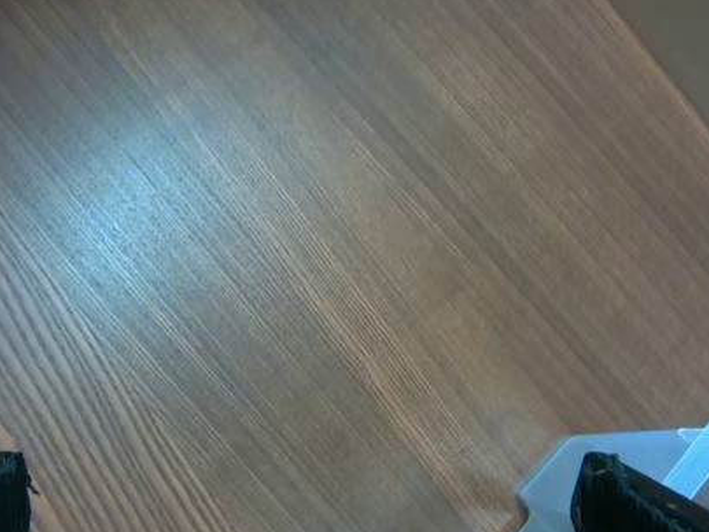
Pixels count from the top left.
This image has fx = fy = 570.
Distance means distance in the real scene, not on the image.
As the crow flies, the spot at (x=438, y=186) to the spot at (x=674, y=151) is 21.7 centimetres.
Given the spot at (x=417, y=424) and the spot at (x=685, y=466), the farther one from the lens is the spot at (x=417, y=424).
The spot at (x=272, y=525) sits 33.9 centimetres from the camera.
